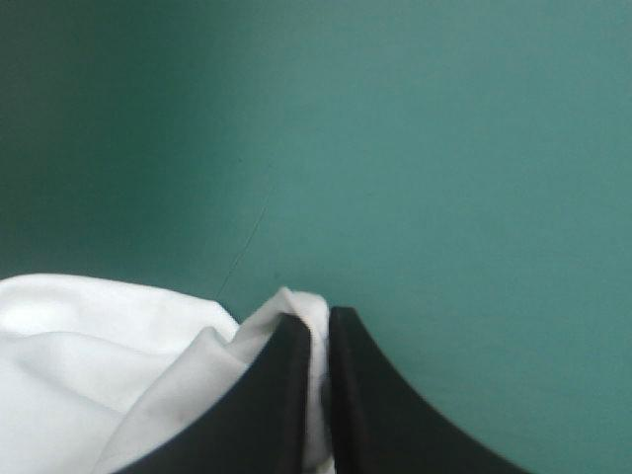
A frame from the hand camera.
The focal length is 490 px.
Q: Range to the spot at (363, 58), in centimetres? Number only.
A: 27.2
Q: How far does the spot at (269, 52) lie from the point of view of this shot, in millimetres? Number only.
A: 272
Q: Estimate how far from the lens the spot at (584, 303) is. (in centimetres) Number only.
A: 24.2
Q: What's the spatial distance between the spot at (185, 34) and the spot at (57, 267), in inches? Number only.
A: 5.6
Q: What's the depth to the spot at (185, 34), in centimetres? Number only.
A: 27.4
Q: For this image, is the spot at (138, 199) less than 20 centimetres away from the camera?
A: No.
